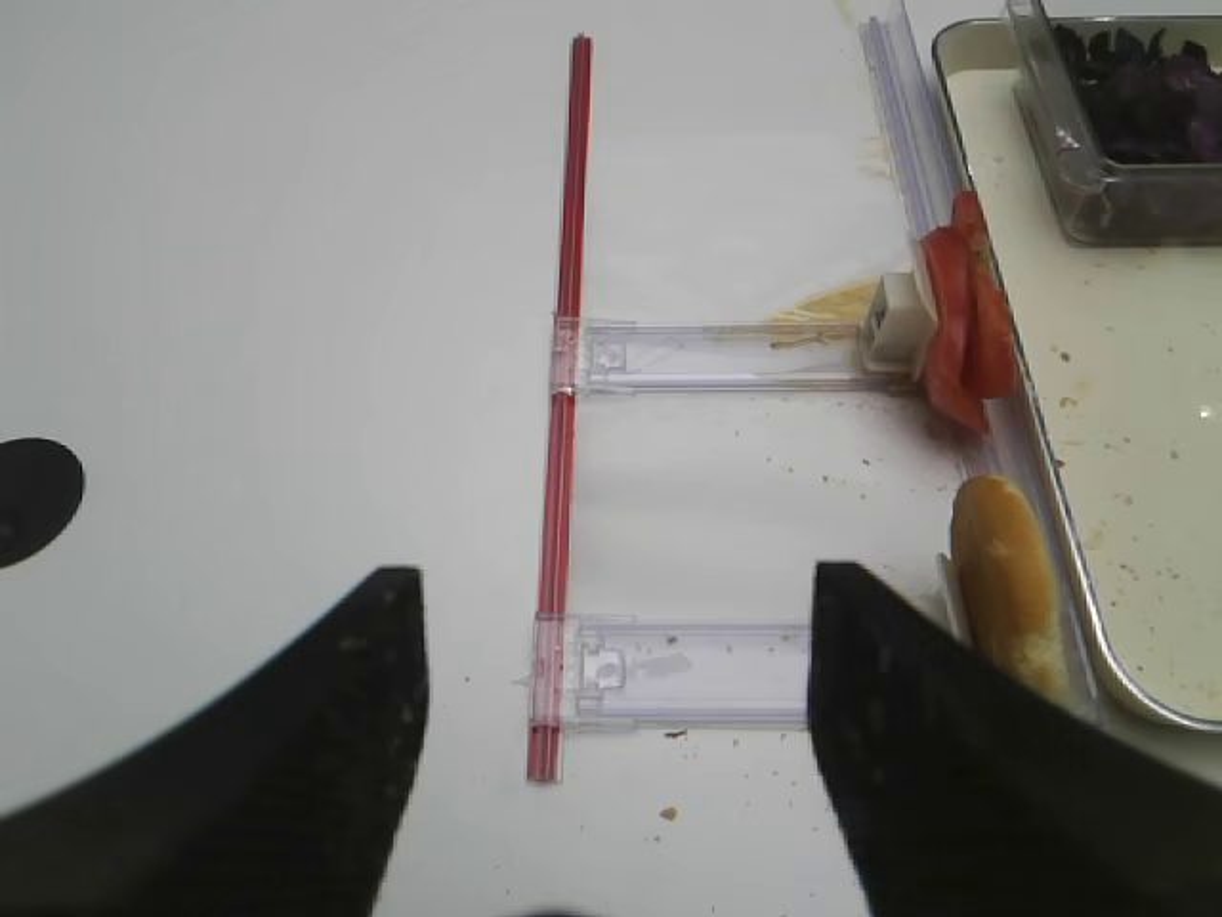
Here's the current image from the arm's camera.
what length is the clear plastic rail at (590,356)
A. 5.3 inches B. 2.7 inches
A
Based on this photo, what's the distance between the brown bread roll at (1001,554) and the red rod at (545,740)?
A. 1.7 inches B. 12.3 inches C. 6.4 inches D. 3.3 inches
C
